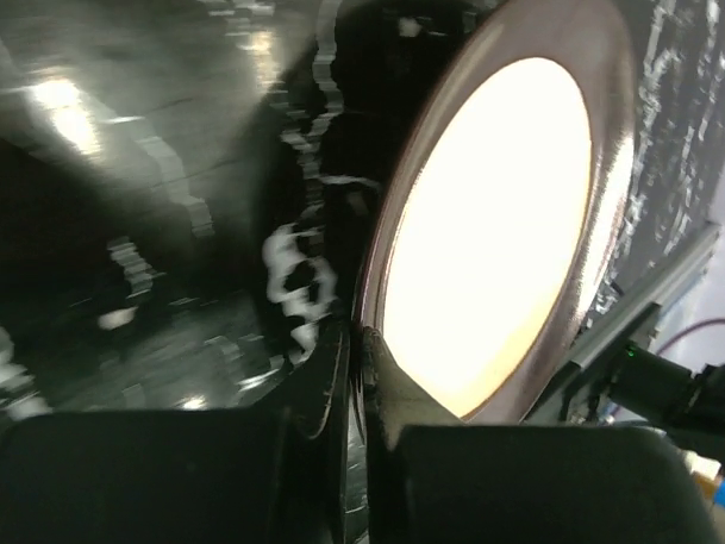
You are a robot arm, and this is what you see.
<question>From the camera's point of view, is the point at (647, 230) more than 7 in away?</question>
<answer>Yes</answer>
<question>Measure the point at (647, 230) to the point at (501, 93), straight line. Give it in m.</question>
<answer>Around 0.331 m, point to point.</answer>
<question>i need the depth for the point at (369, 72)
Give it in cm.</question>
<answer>It's about 16.2 cm away.</answer>
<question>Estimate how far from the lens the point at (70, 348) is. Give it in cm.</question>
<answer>Around 12.7 cm.</answer>
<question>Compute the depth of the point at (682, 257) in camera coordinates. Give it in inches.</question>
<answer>Around 21.6 in.</answer>
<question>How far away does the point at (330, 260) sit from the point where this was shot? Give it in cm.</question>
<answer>Roughly 17.9 cm.</answer>
